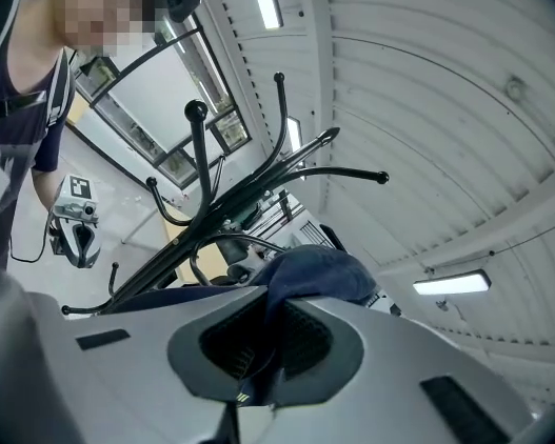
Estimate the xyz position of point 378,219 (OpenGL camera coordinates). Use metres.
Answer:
(1.527, 0.025, -2.184)

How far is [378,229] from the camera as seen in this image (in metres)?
2.340

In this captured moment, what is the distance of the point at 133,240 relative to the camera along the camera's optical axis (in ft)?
5.612

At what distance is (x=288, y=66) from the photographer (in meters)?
1.436

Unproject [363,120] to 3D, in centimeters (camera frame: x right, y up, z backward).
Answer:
(86.1, 99.0, -128.8)

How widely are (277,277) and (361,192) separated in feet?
7.863

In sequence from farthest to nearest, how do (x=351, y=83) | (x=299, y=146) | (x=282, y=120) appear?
(x=299, y=146), (x=351, y=83), (x=282, y=120)

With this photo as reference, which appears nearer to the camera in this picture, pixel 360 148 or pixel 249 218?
pixel 360 148

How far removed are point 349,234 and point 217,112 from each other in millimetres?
3873

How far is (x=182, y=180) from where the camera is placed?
345.2 centimetres

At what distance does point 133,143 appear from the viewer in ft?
7.008

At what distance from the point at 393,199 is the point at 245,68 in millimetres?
3038

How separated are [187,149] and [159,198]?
11.435 feet

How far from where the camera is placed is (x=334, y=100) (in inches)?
54.14

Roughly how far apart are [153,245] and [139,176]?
58.07 inches

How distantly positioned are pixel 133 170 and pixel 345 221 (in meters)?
4.276

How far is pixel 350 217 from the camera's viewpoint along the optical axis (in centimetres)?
290.9

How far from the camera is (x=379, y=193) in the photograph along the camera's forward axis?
71.46 inches

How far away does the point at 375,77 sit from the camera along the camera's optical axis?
2.825 feet

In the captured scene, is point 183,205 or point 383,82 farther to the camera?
point 183,205

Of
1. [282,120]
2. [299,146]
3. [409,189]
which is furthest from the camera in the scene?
[299,146]

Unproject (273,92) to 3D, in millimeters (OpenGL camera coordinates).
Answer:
(-56, 2053, -2065)

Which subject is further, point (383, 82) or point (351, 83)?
point (351, 83)
